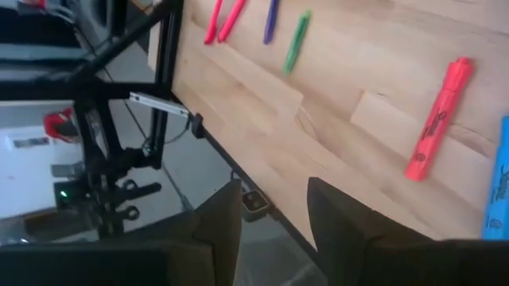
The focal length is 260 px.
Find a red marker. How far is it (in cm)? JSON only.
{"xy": [460, 70], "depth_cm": 22.4}
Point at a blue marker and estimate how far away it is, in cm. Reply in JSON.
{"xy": [495, 229], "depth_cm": 22.1}
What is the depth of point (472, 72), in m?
0.230
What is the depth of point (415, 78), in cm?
26.5
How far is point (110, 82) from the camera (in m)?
0.608
